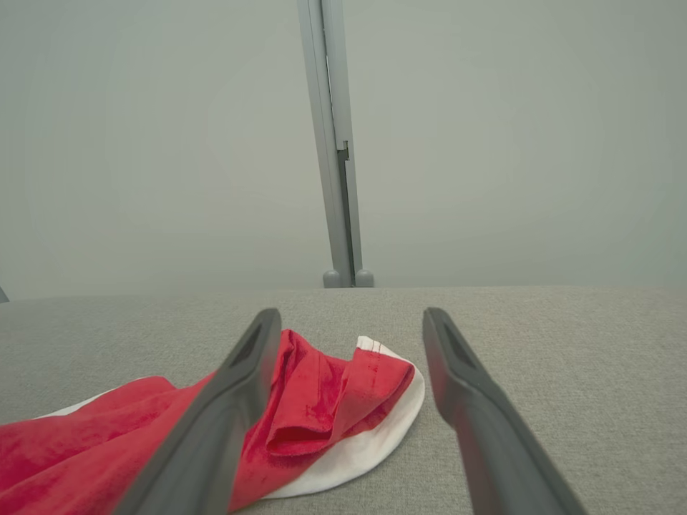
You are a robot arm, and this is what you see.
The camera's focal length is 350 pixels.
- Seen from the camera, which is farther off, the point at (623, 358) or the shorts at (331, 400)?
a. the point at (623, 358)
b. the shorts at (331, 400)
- a. the point at (623, 358)
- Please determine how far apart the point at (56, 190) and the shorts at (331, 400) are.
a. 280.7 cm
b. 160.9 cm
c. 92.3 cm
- c. 92.3 cm
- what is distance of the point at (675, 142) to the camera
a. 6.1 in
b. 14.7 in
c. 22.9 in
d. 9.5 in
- c. 22.9 in
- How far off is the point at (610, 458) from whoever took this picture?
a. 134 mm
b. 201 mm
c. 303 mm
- b. 201 mm
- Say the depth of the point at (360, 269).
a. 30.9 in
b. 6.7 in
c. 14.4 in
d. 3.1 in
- a. 30.9 in
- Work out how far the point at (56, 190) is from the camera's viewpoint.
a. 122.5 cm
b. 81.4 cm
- b. 81.4 cm
